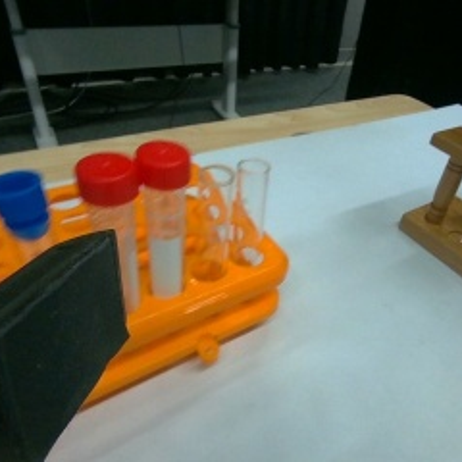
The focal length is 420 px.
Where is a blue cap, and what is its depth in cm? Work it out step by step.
Position in the image: (20, 201)
Edges: (7, 172), (39, 236)
Apparent size = sqrt((39 - 7)^2 + (236 - 172)^2) = 72 px
Real size ≈ 2.3 cm
Depth = focal length * real size / apparent size = 420 * 2.3 / 72 = 13.4 cm
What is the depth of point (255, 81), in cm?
230.1
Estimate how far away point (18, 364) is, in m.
0.06
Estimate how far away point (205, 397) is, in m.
0.21
